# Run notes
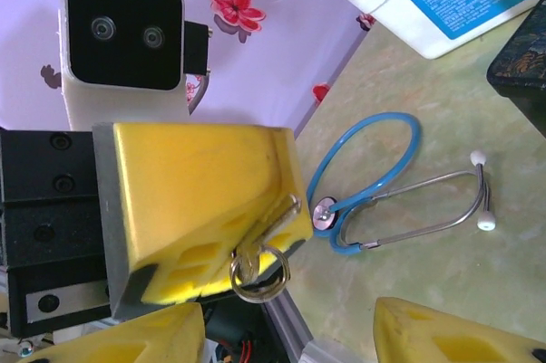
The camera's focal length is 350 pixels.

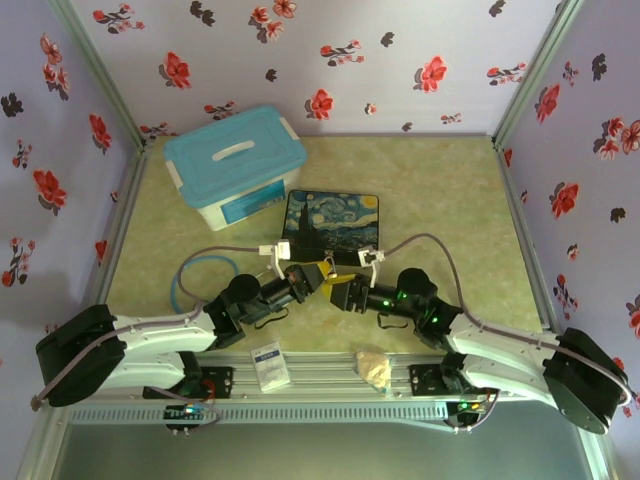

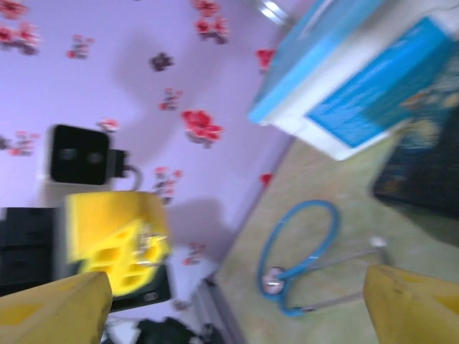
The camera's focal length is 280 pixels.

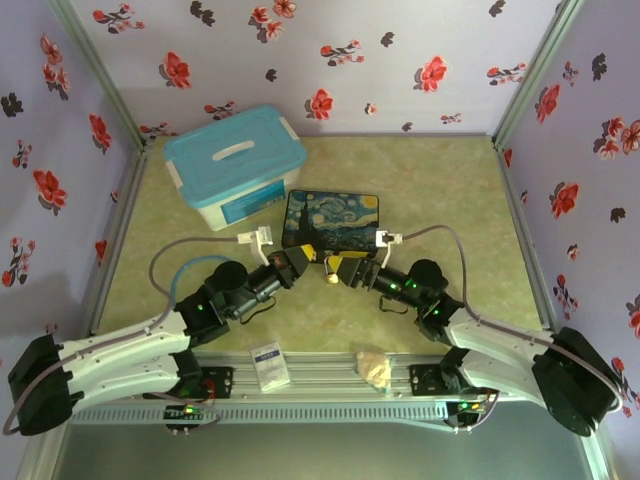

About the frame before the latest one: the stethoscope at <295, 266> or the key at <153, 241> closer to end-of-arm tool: The key.
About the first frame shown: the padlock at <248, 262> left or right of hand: Left.
